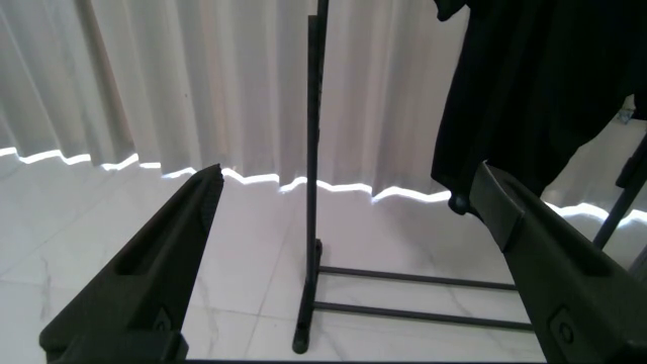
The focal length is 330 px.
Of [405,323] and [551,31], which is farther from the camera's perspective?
[405,323]

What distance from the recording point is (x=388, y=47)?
1.208 meters

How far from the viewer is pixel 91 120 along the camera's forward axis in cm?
145.4

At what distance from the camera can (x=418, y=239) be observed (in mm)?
1244

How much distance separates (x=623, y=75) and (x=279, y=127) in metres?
1.065

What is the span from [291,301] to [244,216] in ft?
1.452

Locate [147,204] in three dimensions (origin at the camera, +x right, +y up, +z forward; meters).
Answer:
(-0.707, -0.081, 1.304)

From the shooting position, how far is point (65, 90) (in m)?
1.414

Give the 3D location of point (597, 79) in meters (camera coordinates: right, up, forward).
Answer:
(0.467, 0.180, 0.557)

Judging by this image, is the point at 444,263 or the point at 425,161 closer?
the point at 444,263

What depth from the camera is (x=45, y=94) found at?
1440 millimetres

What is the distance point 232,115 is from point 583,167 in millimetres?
1507

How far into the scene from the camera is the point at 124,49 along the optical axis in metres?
1.292

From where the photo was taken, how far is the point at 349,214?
134.5 centimetres

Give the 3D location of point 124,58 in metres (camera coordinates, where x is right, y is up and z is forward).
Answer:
(-0.807, 0.512, 1.313)

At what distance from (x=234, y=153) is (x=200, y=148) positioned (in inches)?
5.82

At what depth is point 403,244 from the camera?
3.973 ft

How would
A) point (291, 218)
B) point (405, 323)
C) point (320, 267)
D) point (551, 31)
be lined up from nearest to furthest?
point (551, 31), point (405, 323), point (320, 267), point (291, 218)

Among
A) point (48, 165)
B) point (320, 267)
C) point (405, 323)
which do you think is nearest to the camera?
point (405, 323)

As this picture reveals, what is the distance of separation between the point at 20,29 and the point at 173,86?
0.637m

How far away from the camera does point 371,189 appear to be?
4.843 ft

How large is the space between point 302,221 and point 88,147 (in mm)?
1100

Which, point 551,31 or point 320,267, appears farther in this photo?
point 320,267
